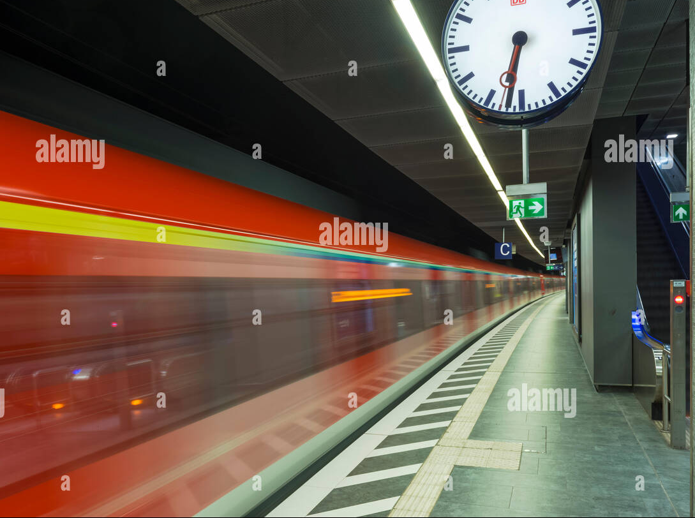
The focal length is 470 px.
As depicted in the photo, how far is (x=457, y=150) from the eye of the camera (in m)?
6.87

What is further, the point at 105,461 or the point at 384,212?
the point at 384,212

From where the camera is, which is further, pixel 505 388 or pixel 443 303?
pixel 443 303

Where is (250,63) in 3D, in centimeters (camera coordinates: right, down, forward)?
(-95, -191, 467)

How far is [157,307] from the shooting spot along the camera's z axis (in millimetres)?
2557

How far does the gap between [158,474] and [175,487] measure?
0.61 feet

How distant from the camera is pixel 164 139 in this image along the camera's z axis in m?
3.54

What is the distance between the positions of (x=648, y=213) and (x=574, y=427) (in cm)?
721

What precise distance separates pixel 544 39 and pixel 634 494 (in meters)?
3.33

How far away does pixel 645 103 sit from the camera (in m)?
6.11

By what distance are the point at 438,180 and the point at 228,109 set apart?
17.2 ft

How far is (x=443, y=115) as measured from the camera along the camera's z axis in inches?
213

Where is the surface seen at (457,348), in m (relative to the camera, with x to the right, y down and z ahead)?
(2.61, 2.14, 11.20)

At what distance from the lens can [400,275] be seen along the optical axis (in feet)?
24.8

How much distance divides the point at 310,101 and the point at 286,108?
405 mm

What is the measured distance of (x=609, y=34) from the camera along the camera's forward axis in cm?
362

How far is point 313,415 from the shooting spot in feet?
14.5

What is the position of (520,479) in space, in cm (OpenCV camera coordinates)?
(142, 181, 384)

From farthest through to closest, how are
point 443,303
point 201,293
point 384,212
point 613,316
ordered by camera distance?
point 443,303, point 384,212, point 613,316, point 201,293

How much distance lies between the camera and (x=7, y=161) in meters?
2.05

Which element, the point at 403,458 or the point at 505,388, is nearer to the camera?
the point at 403,458

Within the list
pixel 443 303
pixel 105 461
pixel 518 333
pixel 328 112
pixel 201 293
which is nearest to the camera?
pixel 105 461

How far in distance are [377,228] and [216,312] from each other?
452cm
